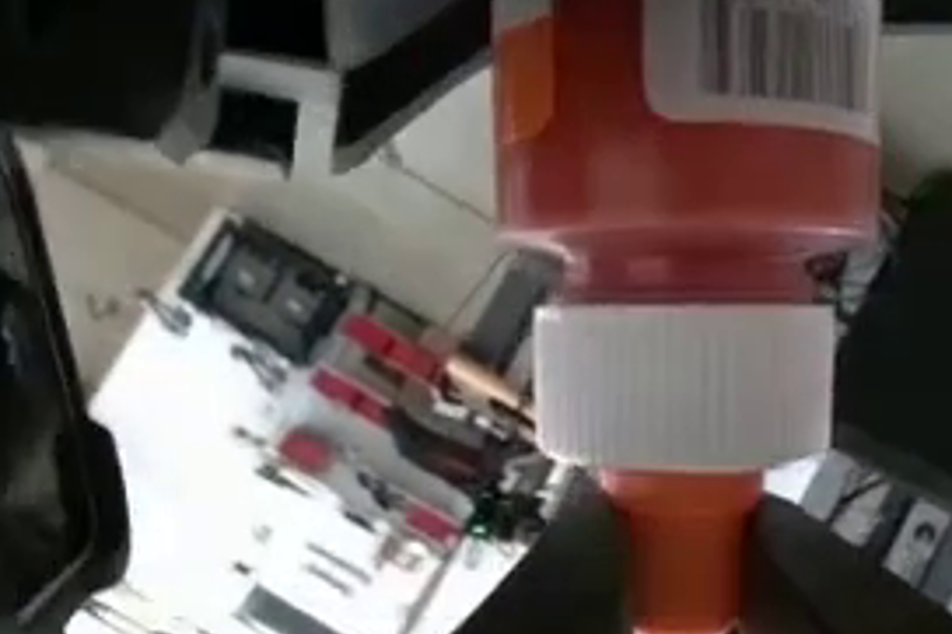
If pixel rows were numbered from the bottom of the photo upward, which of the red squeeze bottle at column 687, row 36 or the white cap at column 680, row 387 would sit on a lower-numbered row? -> the white cap
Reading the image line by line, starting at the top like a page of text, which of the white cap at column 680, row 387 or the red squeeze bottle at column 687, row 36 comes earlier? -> the red squeeze bottle
